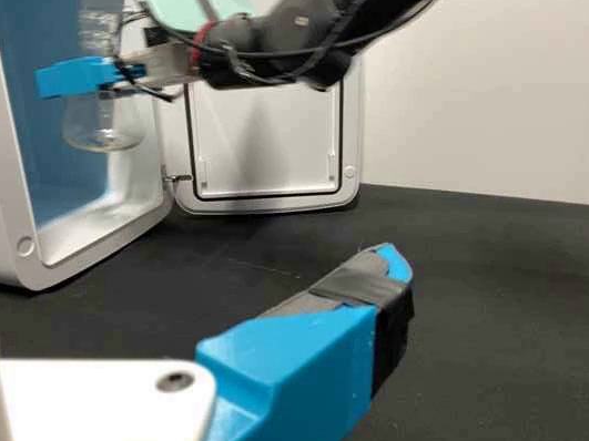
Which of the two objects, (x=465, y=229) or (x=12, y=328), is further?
(x=465, y=229)

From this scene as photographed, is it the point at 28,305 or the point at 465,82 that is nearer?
the point at 28,305

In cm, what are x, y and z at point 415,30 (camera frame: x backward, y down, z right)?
(-73.7, -28.6, 18.2)

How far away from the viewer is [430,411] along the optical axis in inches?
13.65

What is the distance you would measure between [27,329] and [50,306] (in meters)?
0.039

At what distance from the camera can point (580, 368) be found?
1.275 feet

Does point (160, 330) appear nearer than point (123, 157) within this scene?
Yes

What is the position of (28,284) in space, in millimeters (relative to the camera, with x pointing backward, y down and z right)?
(-480, 59, -247)

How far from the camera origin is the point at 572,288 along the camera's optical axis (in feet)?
1.666

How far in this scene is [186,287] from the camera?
20.38 inches

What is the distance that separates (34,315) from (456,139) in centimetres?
61.8

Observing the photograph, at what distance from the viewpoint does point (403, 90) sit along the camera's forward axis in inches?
30.43

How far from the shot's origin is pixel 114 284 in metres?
0.527

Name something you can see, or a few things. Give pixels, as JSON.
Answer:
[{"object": "flask", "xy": [101, 123]}]

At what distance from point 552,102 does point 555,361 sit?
18.25 inches

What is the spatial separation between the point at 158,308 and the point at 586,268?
460 millimetres

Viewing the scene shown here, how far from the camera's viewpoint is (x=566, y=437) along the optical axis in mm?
324

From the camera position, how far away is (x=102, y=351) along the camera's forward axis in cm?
41.9
